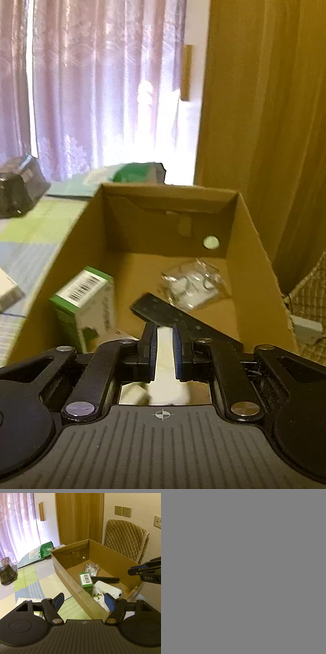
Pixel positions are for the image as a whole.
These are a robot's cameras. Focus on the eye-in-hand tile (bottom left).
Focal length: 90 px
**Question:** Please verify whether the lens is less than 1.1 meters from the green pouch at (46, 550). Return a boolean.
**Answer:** True

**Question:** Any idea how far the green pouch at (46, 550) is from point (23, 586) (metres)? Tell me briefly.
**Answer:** About 0.261 meters apart.

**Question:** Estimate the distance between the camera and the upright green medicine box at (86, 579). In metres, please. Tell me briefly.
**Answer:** Approximately 0.251 meters.

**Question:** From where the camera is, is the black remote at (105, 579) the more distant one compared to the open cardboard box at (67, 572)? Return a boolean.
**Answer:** True

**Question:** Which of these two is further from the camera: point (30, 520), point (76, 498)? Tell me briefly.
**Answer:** Point (30, 520) is farther.

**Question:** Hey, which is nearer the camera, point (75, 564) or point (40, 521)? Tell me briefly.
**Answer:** It's point (75, 564).

